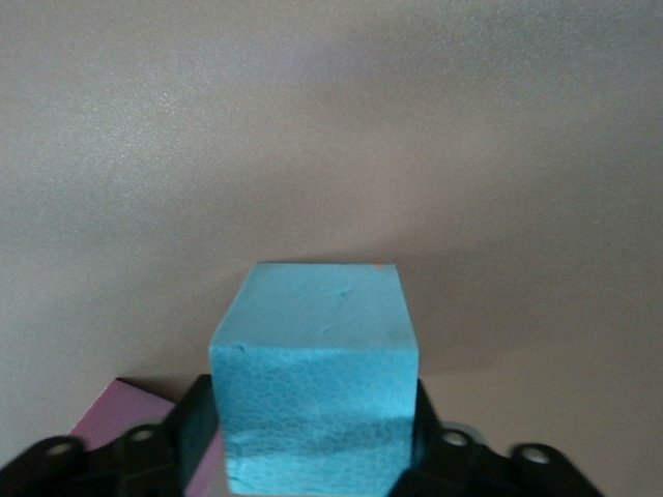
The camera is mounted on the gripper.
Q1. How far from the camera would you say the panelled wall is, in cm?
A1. No panelled wall in view, so I can't say.

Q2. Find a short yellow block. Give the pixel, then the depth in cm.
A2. I can't tell, because I don't see any short yellow block.

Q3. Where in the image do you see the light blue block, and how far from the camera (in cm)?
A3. (316, 373), 11 cm

